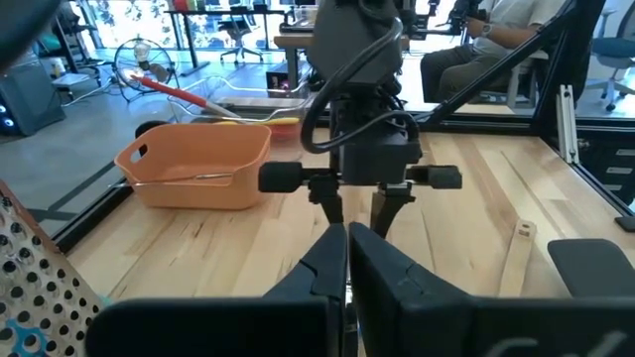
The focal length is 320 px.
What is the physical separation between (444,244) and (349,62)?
0.920ft

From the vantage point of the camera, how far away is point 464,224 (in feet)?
1.411

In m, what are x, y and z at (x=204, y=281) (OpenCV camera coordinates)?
(-0.127, 0.110, 0.356)

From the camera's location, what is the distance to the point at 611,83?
3.135 m

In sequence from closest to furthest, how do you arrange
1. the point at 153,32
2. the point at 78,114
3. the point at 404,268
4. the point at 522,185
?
the point at 404,268 → the point at 522,185 → the point at 78,114 → the point at 153,32

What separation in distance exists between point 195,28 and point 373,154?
4651mm

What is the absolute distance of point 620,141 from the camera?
0.641m

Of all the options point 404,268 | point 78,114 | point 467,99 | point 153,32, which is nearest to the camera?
point 404,268

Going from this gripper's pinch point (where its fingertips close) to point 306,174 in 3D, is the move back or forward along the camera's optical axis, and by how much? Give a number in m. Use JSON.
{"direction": "forward", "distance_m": 0.184}

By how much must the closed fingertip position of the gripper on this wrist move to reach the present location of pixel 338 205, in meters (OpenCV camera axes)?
(0.007, 0.003, 0.182)

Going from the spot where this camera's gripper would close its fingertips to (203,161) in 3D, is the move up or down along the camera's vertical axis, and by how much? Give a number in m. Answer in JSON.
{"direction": "up", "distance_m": 0.055}

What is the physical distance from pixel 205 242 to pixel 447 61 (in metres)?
2.260

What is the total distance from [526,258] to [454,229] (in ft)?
0.282

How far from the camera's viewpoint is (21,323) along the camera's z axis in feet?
0.702

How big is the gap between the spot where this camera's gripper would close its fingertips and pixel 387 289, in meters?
0.045

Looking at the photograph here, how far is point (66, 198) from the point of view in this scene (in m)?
1.948

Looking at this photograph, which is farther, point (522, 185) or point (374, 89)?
point (522, 185)

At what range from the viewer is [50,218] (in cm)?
178.2

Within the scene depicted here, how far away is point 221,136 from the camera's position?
0.536 m

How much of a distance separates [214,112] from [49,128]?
3.185 metres

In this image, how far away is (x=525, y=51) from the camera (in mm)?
588

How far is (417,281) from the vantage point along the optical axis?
0.215 feet

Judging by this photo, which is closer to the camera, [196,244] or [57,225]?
[196,244]

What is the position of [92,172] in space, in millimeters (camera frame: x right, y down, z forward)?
(-1574, -69, 2210)

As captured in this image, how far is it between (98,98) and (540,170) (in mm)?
4198

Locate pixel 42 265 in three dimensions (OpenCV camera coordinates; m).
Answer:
(-0.201, 0.060, 0.230)

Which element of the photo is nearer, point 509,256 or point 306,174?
point 306,174
